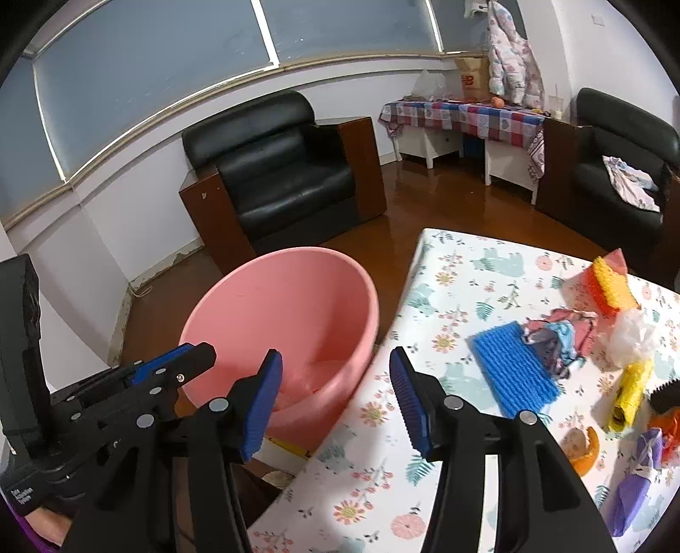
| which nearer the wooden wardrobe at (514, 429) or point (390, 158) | not in frame |
